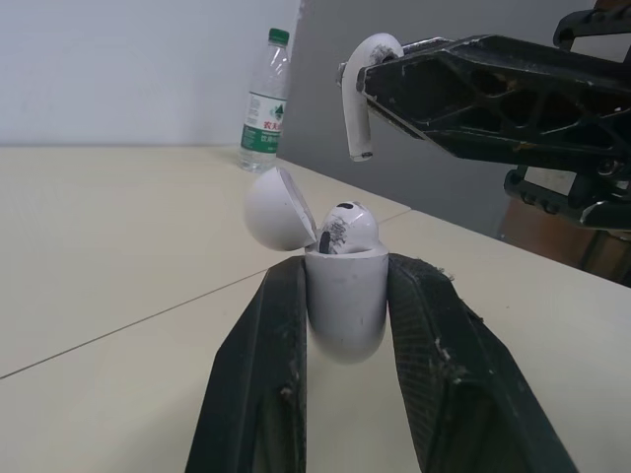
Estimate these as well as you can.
Q: Estimate the distance between the camera and point (258, 168). Answer in mm.
A: 656 mm
Q: Measure the straight-line distance from point (377, 318) to the earbud case near (343, 305). Answer in mm.
A: 9 mm
Q: In this picture, how far from the camera is the earbud case near (343, 305), in mm?
A: 87 mm
Q: Depth reading at the lid near (275, 208), in mm?
A: 88 mm
Q: Is the separation between point (602, 175) and the camera under 140 mm? Answer yes or no.
A: yes
Q: Distance of point (205, 314) relative to the lid near (275, 208), in mm?
A: 198 mm
